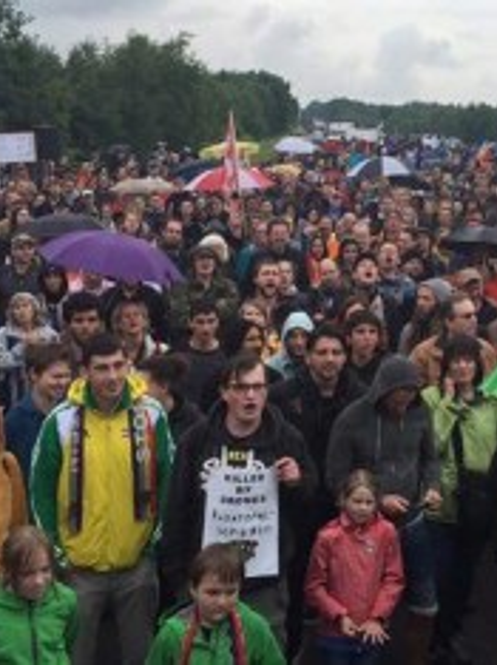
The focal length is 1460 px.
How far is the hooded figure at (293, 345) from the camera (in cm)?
812.5
